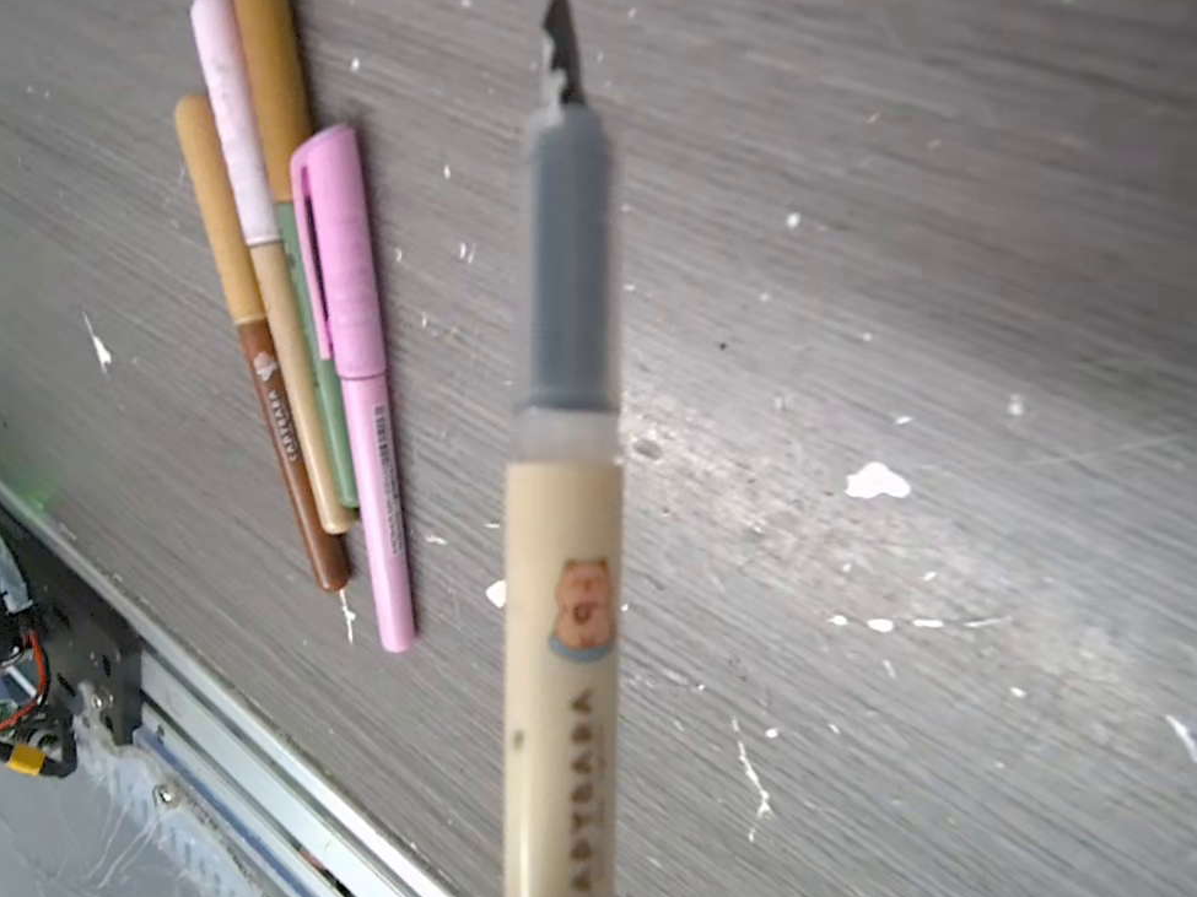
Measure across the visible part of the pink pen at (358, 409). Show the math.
Physical size: about 13.6 cm
Edges: (321, 132), (391, 651)
Apparent size = sqrt((391 - 321)^2 + (651 - 132)^2) = 524 px
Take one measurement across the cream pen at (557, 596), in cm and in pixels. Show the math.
Physical size: about 1.0 cm
Edges: (507, 596), (619, 596)
Apparent size = 619 - 507 = 112 px
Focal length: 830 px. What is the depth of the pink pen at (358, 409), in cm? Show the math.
Depth = focal length * physical size / apparent size = 830 * 13.6 / 524 = 21.5 cm
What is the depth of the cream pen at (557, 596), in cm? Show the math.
Depth = focal length * physical size / apparent size = 830 * 1.0 / 112 = 7.4 cm
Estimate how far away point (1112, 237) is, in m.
0.128
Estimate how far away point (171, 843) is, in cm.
39.7
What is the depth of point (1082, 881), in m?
0.160
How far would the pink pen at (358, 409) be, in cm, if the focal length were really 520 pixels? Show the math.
Depth = focal length * physical size / apparent size = 520 * 13.6 / 524 = 13.5 cm
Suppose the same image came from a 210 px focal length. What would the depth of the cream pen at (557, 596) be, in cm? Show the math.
Depth = focal length * physical size / apparent size = 210 * 1.0 / 112 = 1.9 cm
